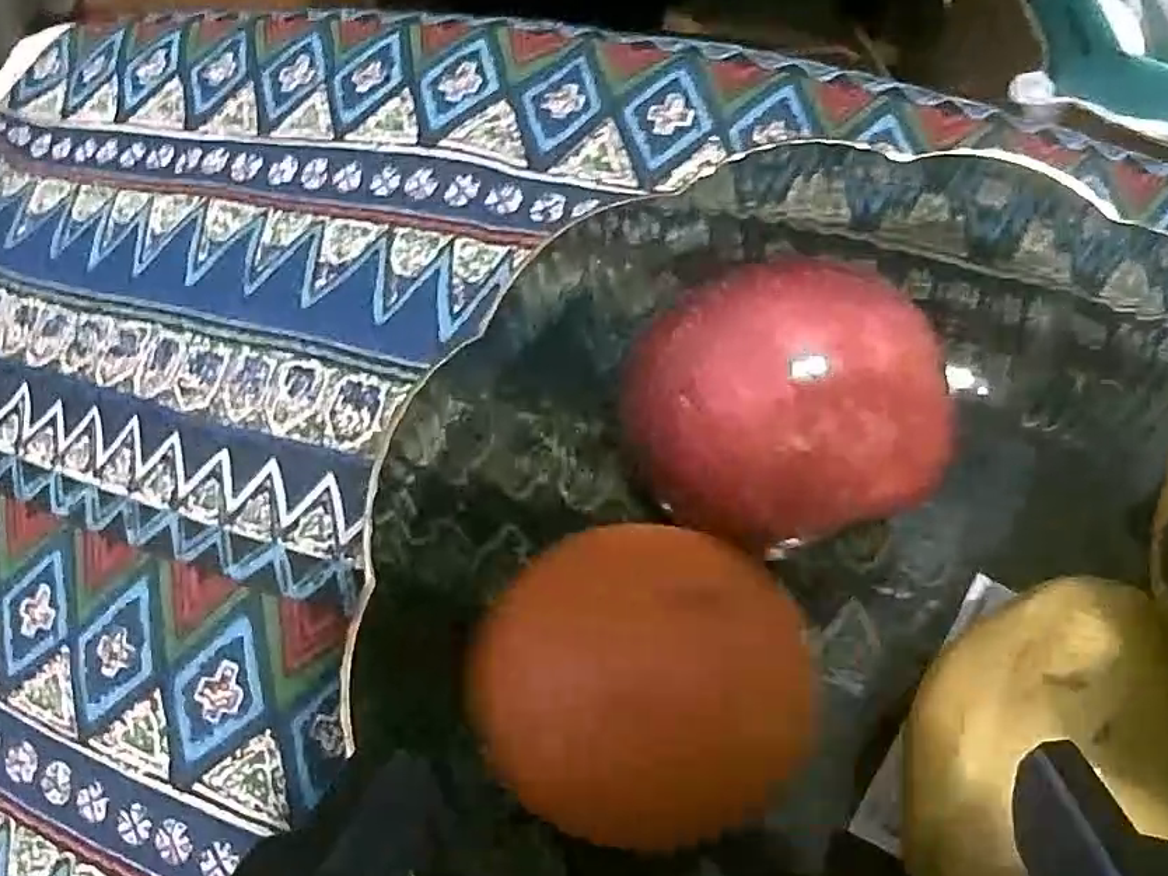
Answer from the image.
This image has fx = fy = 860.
Question: Would the yellow pear be in the half of this photo touching the neighbouring image if the neighbour went on the right?
Answer: yes

Question: Suppose a toss meant for the red apple hit the yellow pear instead. Did it go wide to the left or right of the target, as seen by the camera?
Answer: right

